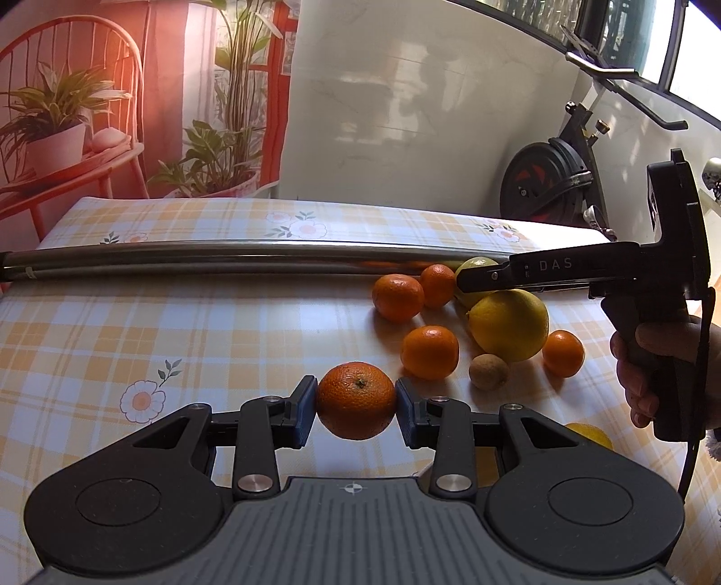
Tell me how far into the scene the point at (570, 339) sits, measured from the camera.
roughly 23.0 cm

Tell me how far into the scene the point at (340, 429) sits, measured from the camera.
roughly 12.8 cm

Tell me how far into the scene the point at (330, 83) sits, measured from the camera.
roughly 104.8 cm

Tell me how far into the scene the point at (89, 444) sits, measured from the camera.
roughly 13.7 cm

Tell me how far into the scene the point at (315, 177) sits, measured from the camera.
roughly 130.8 cm

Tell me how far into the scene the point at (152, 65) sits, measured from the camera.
roughly 50.0 cm

